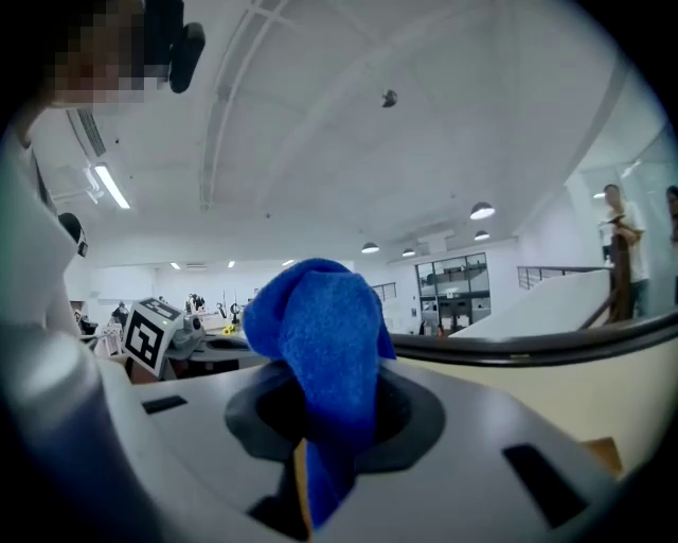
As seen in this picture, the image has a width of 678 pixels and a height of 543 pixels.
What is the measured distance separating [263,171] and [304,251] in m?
2.245

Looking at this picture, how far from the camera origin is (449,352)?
0.368 meters

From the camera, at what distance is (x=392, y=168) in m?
2.743

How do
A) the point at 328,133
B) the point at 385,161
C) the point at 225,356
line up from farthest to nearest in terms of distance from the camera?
the point at 385,161, the point at 328,133, the point at 225,356

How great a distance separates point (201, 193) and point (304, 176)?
6.846 ft

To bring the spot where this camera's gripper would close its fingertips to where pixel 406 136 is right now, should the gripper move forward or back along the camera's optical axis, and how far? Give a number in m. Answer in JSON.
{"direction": "forward", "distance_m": 1.917}

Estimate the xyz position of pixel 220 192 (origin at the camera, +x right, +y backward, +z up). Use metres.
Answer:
(-2.496, -2.694, 1.674)

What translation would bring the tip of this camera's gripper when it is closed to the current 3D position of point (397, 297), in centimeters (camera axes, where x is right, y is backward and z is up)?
(245.9, -641.6, -101.6)

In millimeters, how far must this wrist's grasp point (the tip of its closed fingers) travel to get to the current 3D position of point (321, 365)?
39

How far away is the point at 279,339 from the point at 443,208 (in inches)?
201.34

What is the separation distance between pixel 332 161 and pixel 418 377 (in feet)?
10.652

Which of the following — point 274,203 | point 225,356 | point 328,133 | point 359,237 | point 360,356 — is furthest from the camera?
point 359,237

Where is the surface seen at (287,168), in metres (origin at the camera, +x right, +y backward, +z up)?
(-0.971, -2.585, 1.933)

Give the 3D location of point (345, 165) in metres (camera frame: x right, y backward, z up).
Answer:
(0.110, -2.679, 1.996)

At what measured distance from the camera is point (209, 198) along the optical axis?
2.597 meters

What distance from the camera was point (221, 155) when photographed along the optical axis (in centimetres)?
190.1

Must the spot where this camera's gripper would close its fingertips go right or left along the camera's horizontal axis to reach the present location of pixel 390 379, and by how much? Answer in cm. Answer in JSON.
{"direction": "right", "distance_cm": 3.2}

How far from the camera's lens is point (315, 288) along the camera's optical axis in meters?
0.085

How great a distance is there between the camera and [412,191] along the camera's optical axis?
3368 millimetres

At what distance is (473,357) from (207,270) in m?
6.325

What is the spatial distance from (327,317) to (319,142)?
9.765 feet

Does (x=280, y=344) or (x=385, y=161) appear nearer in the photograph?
(x=280, y=344)

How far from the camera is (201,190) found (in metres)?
2.284

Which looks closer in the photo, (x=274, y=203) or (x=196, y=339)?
(x=196, y=339)

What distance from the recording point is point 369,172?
2.865 metres

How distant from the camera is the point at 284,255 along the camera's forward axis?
13.216 ft
